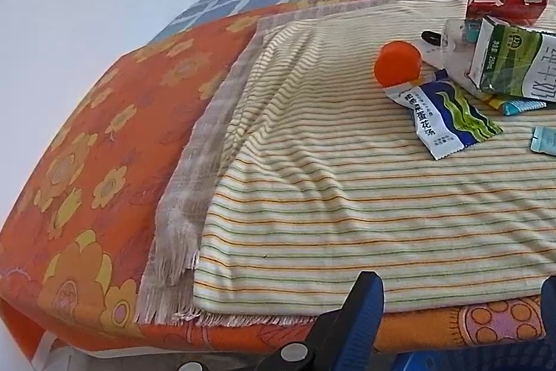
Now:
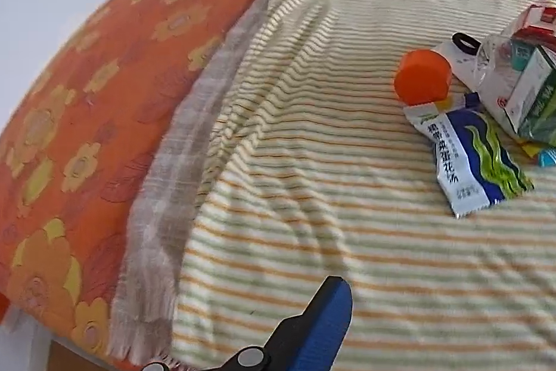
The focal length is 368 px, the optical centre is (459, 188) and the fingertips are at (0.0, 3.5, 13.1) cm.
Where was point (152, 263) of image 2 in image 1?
[177, 232]
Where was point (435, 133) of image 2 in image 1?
[410, 100]
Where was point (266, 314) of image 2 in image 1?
[277, 256]
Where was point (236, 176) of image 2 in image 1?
[249, 157]
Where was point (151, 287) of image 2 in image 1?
[176, 253]
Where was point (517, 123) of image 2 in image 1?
[478, 81]
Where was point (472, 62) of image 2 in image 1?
[438, 50]
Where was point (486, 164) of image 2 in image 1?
[457, 118]
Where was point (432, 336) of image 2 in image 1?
[422, 254]
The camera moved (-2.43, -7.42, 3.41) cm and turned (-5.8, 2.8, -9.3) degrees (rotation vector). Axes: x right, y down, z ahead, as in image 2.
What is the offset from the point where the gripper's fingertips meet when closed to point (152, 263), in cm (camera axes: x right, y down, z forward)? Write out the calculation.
Match in image 1: (177, 232)
Lens distortion: too large to triangulate
Depth by eye ≈ 17.8 cm
Right of the camera ≈ -20.6 cm
Down from the camera ≈ 5.0 cm
From the fingertips = (right, down, depth) − fingertips = (-20.6, 5.0, 17.8) − (0.0, 3.5, 13.1) = (-20.6, 1.5, 4.7) cm
Would the fingertips close on that exact spot? no
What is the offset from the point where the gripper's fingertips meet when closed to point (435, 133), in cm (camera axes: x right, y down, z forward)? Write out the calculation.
Match in image 1: (410, 100)
Lens distortion: small
Without the rotation = (410, 100) rotated by (5.8, -2.8, 9.3) degrees = (408, 50)
Shift in y = 50 − 133 = -83 px
Pixels from centre = 50 − 188 = -138 px
Depth = (focal length × move down − pixels from centre × move ahead) / shift = (368 × (-7.42) − (-138) × 3.41) / (-83) = (-2730.56 − (-470.58)) / (-83) = -2259.98 / (-83) = 27.2 cm
Right of the camera = (x − centre x) × depth / focal length = (435 − 459) × 27.2 / 368 = -1.8 cm
Down from the camera = (y − centre y) × depth / focal length = (133 − 188) × 27.2 / 368 = -4.1 cm
From the fingertips = (right, down, depth) − fingertips = (-1.8, -4.1, 27.2) − (0.0, 3.5, 13.1) = (-1.8, -7.6, 14.1) cm
Would the fingertips close on that exact spot? no
